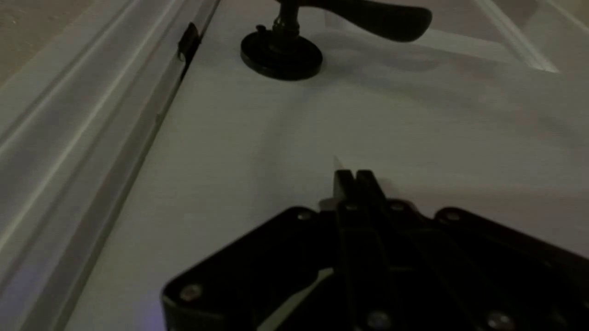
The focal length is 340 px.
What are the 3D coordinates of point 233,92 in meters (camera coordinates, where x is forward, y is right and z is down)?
(0.239, -0.044, -0.053)

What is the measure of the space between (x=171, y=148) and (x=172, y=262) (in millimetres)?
71

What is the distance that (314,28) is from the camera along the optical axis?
0.319 m

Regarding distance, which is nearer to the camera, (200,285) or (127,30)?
(200,285)

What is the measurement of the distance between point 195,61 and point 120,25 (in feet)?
0.172

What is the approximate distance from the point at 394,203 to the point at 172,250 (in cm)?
10.2

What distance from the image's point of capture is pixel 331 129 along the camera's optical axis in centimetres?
23.0

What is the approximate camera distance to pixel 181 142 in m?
0.200

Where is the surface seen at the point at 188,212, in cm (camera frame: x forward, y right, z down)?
(17.1, -5.5, 2.3)

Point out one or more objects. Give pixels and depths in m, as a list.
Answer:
- small black plate [188,42]: 0.250 m

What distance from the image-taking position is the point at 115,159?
164 millimetres

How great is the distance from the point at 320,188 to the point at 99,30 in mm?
175

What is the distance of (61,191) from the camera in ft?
0.473

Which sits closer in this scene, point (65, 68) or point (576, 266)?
point (576, 266)

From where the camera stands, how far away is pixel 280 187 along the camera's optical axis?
0.628ft

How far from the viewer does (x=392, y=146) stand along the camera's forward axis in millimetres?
230

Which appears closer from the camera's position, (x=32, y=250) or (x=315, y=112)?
(x=32, y=250)

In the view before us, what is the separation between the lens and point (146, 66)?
21.1cm
